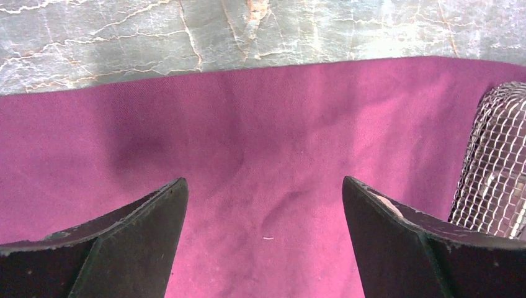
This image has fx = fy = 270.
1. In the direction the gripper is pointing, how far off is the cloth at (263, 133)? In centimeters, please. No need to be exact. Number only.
3
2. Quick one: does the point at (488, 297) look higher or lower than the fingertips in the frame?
lower
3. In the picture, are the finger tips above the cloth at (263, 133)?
no
